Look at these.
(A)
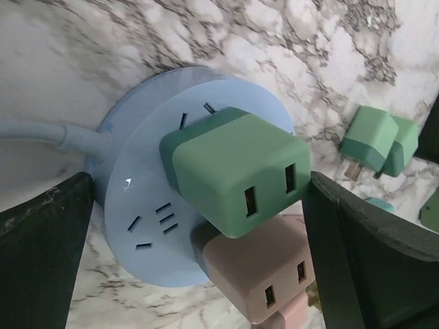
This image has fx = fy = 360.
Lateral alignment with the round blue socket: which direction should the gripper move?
left
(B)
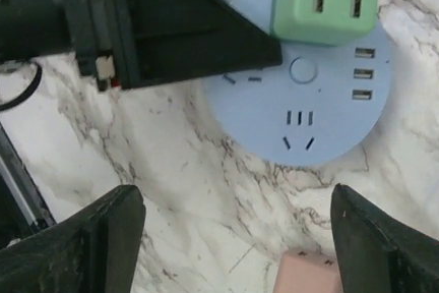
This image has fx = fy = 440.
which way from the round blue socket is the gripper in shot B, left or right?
left
